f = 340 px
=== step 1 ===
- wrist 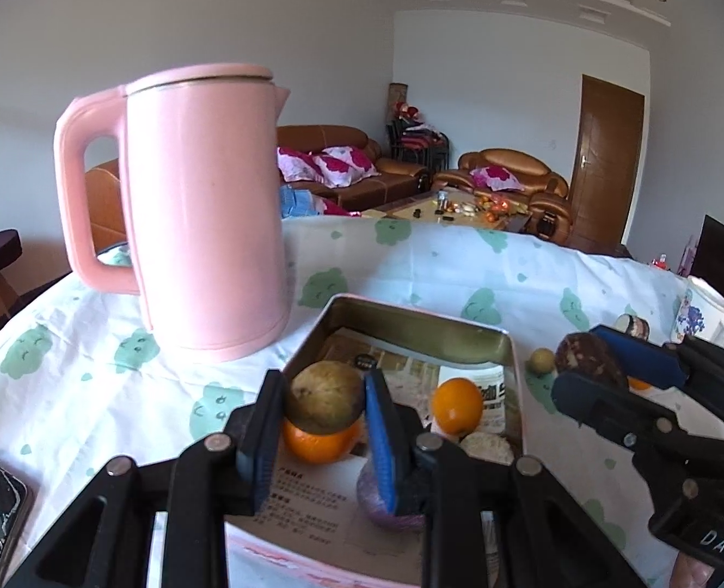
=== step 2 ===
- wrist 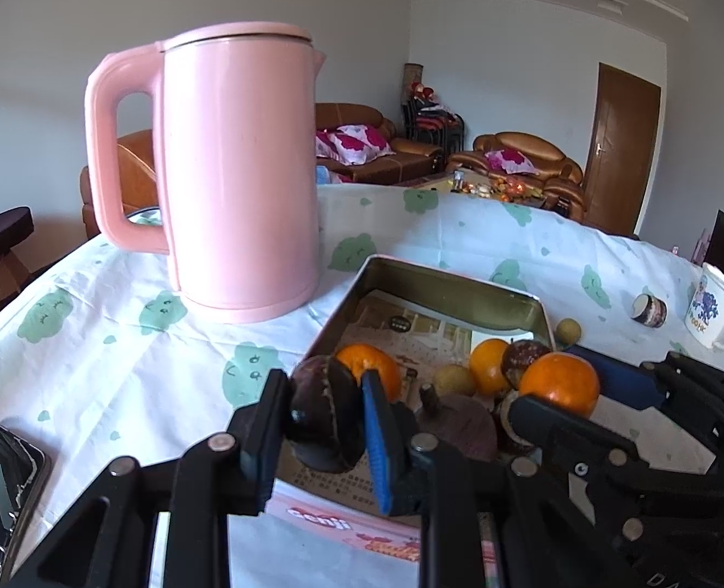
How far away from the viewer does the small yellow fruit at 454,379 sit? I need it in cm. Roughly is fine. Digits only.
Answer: 20
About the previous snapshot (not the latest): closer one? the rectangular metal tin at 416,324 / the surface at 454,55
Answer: rectangular metal tin at 416,324
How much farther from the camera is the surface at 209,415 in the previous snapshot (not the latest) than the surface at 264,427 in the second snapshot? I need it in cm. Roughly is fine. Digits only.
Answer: 12
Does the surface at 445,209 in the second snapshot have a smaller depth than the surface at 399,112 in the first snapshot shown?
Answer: yes
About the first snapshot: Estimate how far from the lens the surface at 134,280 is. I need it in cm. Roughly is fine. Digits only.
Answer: 23
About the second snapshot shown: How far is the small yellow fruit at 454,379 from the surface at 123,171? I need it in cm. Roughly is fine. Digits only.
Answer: 132
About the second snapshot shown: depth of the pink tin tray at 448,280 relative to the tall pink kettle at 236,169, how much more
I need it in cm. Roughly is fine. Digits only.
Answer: 6
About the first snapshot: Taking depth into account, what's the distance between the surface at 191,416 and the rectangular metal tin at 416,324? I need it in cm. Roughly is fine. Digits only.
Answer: 19
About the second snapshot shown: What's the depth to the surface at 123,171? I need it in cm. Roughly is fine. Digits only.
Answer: 96
